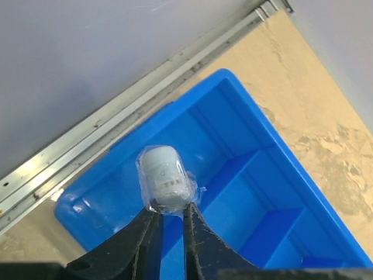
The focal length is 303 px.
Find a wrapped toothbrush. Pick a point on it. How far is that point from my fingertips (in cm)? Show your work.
Where the fingertips would meet: pixel (172, 207), depth: about 14.8 cm
Wrapped toothbrush: pixel (163, 177), depth: about 13.8 cm
Forward = object depth - fingertip depth = 13.8 - 14.8 = -1.0 cm
Right of the fingertips: about -0.4 cm
Down from the fingertips: about -1.5 cm
Total distance = sqrt(forward^2 + right^2 + down^2) = sqrt((-1.0)^2 + (-0.4)^2 + (-1.5)^2) = 1.8 cm
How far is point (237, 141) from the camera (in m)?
0.33
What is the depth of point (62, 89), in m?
0.22
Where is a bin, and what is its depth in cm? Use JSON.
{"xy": [262, 225], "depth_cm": 35.4}
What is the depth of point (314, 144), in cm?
45.3
